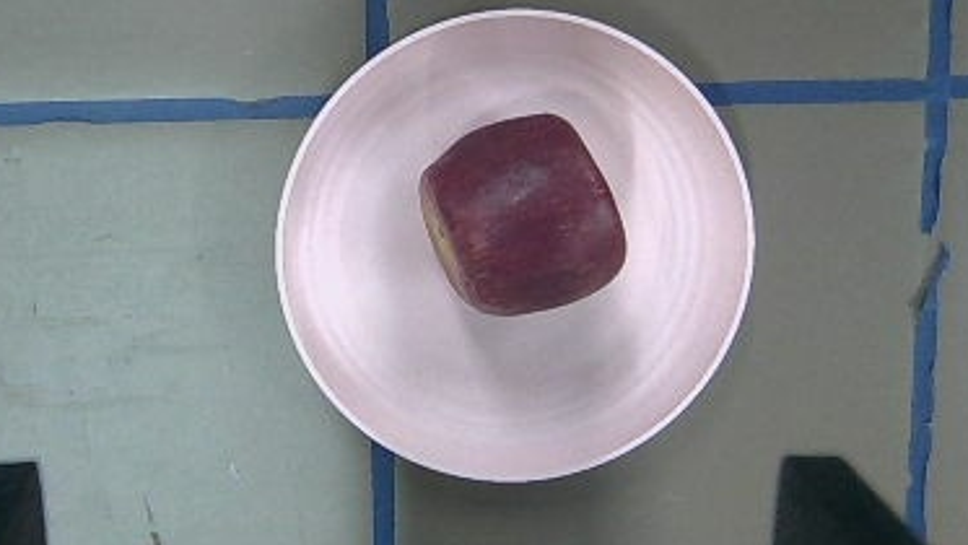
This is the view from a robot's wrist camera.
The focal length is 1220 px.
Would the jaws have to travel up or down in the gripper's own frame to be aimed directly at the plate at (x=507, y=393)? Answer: down
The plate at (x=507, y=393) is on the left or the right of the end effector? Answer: right
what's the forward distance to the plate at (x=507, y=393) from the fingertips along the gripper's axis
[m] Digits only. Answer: 0.351
